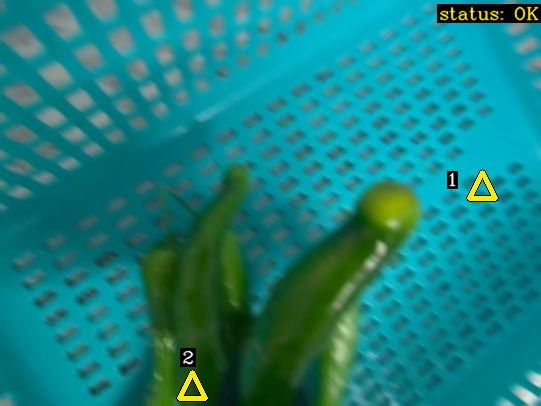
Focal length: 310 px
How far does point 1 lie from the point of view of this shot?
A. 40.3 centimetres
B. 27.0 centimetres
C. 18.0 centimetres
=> C
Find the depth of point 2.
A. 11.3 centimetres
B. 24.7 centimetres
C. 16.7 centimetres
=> A
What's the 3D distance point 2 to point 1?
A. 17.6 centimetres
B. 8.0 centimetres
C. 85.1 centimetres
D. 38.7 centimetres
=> A
